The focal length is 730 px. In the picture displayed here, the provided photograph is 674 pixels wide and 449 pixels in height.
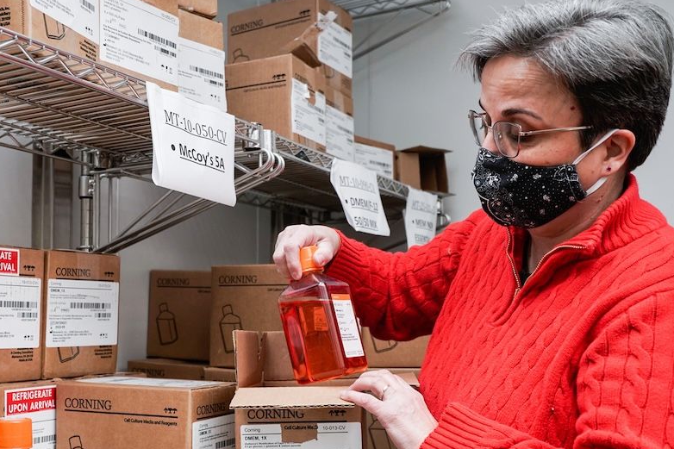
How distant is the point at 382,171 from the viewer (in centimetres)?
216

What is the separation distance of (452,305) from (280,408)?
301 mm

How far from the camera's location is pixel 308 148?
62.6 inches

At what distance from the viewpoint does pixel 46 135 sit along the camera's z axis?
136cm

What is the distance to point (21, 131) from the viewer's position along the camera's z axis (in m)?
1.32

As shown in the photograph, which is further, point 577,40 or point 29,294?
point 29,294

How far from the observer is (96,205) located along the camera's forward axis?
4.96 feet

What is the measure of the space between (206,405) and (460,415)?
0.43m

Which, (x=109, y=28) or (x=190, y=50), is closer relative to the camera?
(x=109, y=28)

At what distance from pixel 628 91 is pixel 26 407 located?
0.96 metres

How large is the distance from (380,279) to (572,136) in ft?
1.43

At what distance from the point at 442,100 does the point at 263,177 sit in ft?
4.29

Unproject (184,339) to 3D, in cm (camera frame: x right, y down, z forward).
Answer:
(-35, 27, 169)

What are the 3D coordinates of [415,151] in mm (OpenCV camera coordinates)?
(244, -230, 2320)

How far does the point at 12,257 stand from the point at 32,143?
416mm

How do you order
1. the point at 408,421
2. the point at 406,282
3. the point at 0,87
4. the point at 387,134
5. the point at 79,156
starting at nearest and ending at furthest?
the point at 408,421, the point at 0,87, the point at 406,282, the point at 79,156, the point at 387,134

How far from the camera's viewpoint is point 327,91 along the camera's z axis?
5.95 ft

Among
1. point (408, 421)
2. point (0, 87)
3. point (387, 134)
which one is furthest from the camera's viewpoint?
point (387, 134)

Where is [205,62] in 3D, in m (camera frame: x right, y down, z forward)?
(-0.24, -0.30, 1.36)

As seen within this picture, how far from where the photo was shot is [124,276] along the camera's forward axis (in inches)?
69.2

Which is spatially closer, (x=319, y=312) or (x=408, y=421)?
(x=408, y=421)

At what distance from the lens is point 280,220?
241 cm

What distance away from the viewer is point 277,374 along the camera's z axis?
1.20 metres
